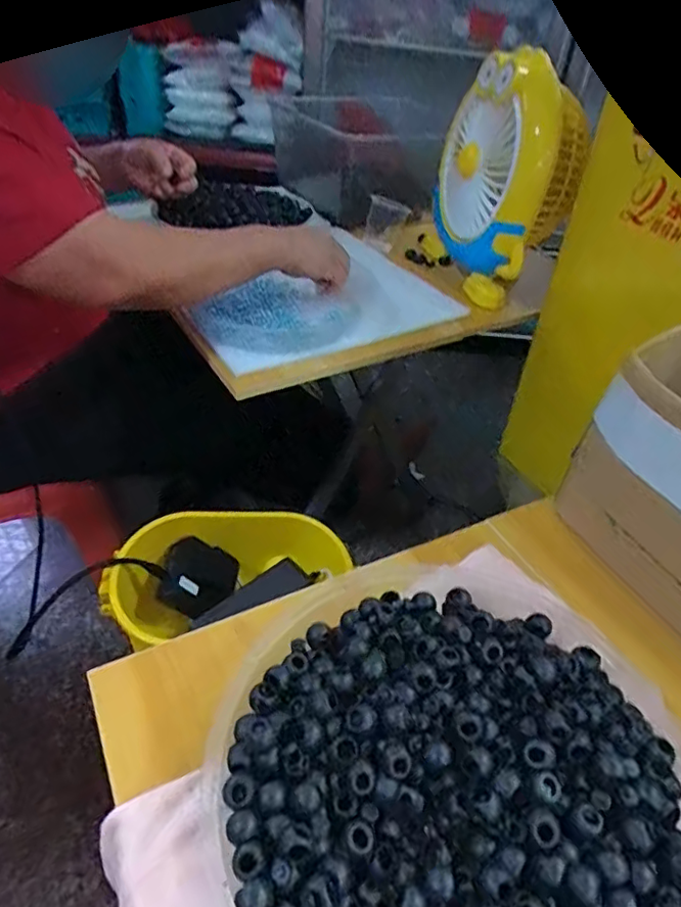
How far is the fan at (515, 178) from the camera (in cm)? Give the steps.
Edges: (545, 51), (469, 301)
True size ≈ 33.9 cm
Apparent size = sqrt((545 - 469)^2 + (301 - 51)^2) = 261 px
Focal length ≈ 590 px
Depth = focal length * true size / apparent size = 590 * 33.9 / 261 = 76.6 cm
